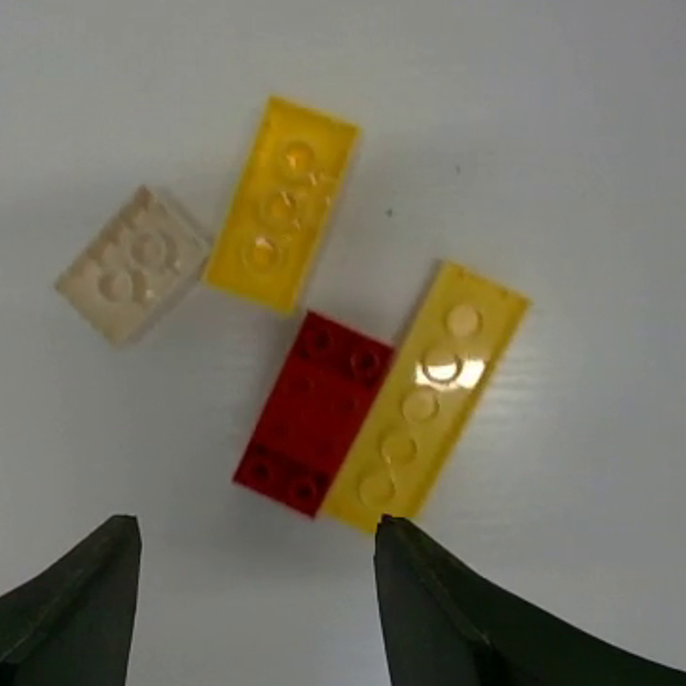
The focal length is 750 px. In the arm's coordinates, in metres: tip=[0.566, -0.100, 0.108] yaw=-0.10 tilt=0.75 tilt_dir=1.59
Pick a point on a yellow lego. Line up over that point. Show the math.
Yellow lego: pixel (266, 245)
Spot straight below the gripper: (292, 450)
Offset right in the image ≈ -0.009 m
Offset up in the image ≈ 0.067 m
Image right, in the arm's axes = (cos(yaw), sin(yaw)) = (cos(-0.10), sin(-0.10)) = (0.995, -0.100)
Image up, in the arm's axes = (-sin(yaw), cos(yaw)) = (0.100, 0.995)
Move = offset right × image right + offset up × image up = -0.009 × (0.995, -0.100) + 0.067 × (0.100, 0.995) = (-0.002, 0.068) m
Target = tip + move = (0.566, -0.100) + (-0.002, 0.068) = (0.564, -0.032) m
Length of the move = √((-0.002)² + 0.068²) = 0.068 m
Lined up to begin with (within 0.02 m)? 0.068 ≥ 0.02, so no
